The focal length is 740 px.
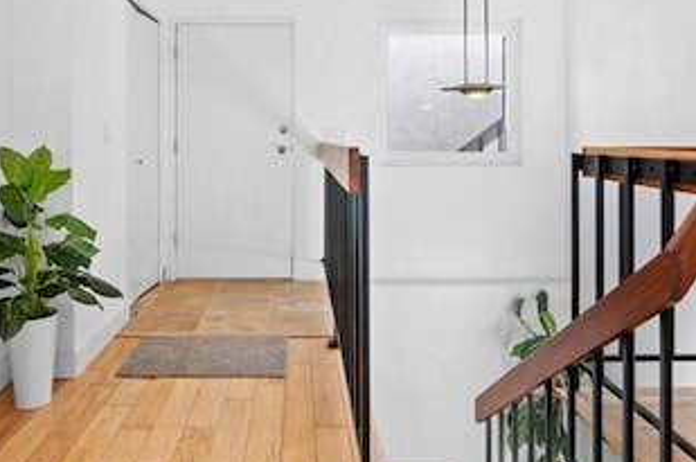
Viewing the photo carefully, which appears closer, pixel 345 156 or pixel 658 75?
pixel 345 156

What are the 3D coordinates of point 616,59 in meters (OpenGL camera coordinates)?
(1.69, 1.09, -4.68)

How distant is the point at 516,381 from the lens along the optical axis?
2506mm

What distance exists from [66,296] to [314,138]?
2604 mm

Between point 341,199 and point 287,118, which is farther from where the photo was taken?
point 287,118

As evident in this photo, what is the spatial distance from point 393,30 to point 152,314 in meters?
2.70

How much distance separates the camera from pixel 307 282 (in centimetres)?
542

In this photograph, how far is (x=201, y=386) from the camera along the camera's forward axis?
3.24 meters

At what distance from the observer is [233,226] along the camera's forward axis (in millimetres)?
5457

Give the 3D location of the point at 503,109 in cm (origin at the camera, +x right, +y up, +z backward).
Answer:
(118, 94, -565)

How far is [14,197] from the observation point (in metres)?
2.76

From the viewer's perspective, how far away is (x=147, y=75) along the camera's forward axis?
16.0 feet

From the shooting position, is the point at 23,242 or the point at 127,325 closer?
the point at 23,242

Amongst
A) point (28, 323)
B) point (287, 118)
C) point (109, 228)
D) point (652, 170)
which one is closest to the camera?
point (652, 170)

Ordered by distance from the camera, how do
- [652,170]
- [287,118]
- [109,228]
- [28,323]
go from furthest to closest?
[287,118], [109,228], [28,323], [652,170]

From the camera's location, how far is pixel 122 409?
2.96 meters

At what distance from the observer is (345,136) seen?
5459mm

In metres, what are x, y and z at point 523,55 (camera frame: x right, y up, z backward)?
(1.32, 1.34, -5.53)

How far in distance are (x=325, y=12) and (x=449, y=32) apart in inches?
37.5

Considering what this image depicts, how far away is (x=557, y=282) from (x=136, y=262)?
301 centimetres

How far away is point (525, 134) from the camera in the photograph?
18.4ft

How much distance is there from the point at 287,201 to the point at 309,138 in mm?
497

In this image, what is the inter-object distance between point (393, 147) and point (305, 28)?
1.11m
